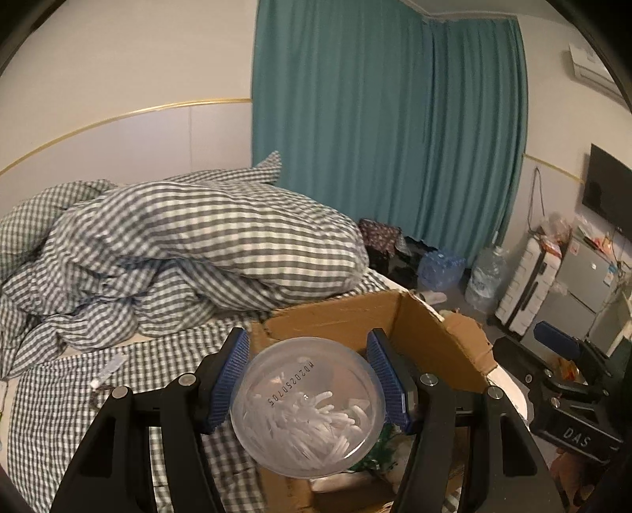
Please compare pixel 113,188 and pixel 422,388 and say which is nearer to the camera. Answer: pixel 422,388
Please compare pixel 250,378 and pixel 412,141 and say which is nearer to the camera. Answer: pixel 250,378
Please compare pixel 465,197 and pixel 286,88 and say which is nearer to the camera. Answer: pixel 286,88
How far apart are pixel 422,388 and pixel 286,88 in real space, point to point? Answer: approximately 1543 mm
